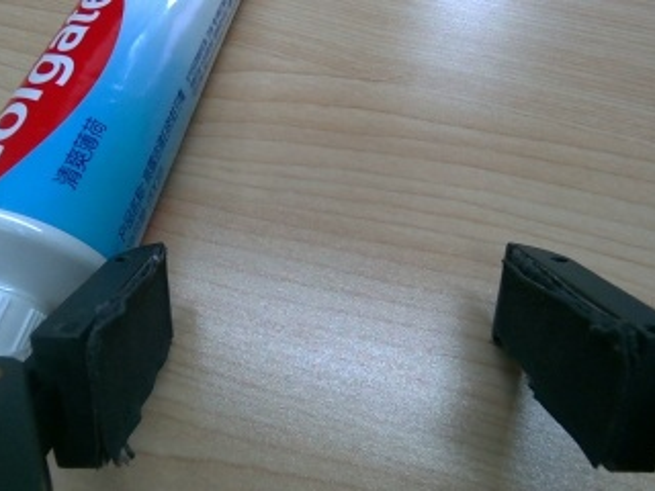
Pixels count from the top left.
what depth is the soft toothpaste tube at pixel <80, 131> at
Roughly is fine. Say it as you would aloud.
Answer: nine centimetres
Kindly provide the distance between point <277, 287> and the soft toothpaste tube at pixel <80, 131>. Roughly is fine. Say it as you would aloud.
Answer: six centimetres
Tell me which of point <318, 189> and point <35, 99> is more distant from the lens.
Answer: point <318, 189>
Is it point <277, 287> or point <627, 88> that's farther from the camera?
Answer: point <627, 88>
